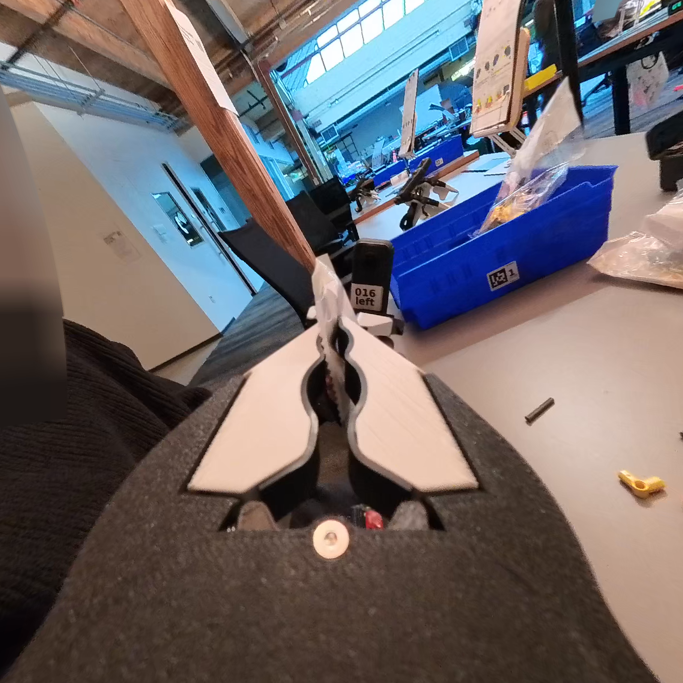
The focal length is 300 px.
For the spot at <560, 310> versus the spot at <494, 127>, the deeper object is the spot at <494, 127>.
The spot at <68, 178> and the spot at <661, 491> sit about 15.8 ft from each other.
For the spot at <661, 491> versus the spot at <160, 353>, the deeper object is the spot at <160, 353>.
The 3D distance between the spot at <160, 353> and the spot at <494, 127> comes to 15.0 ft.
